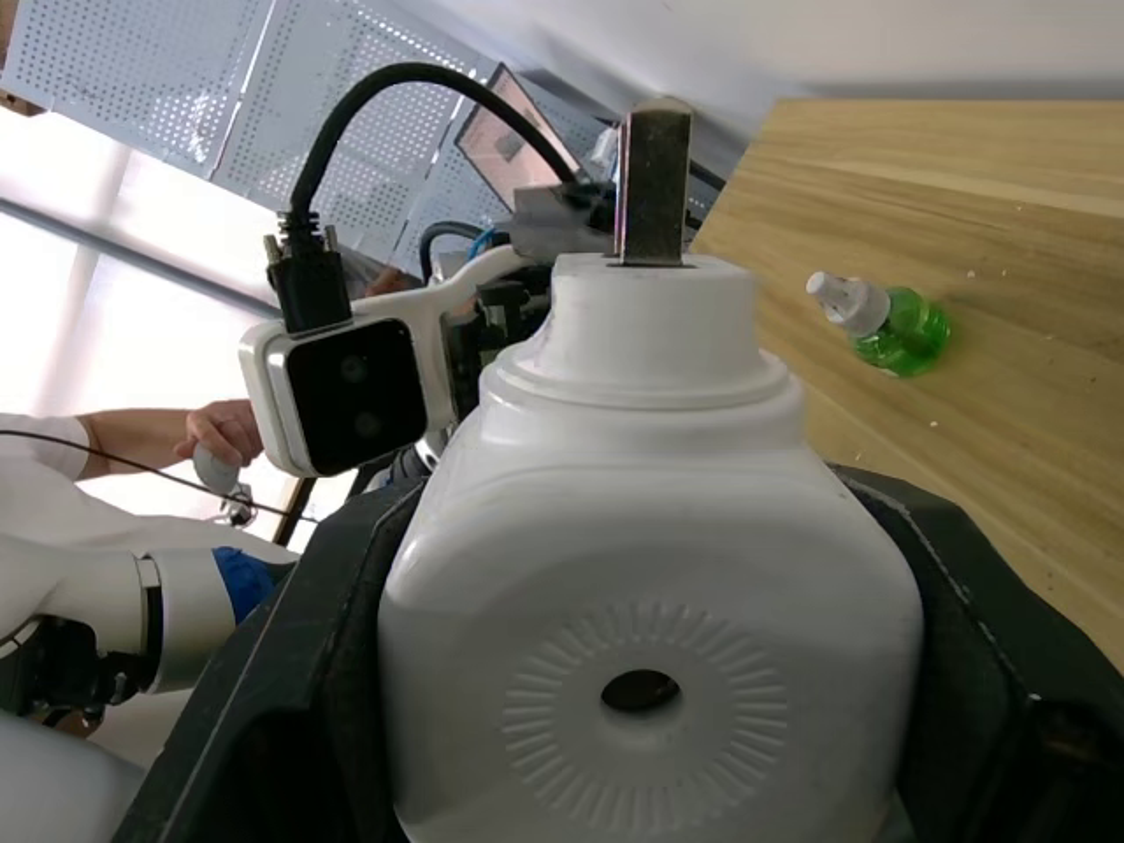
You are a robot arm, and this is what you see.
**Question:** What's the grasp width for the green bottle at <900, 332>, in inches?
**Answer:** 1.5 inches

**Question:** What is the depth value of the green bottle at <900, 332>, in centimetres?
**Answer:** 36.8 centimetres

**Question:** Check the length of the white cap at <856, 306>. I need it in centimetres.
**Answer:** 4.5 centimetres

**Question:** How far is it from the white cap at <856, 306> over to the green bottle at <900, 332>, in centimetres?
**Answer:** 3.0 centimetres

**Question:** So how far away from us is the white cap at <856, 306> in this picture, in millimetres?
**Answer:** 363 millimetres

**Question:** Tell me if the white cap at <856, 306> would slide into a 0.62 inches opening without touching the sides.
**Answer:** No

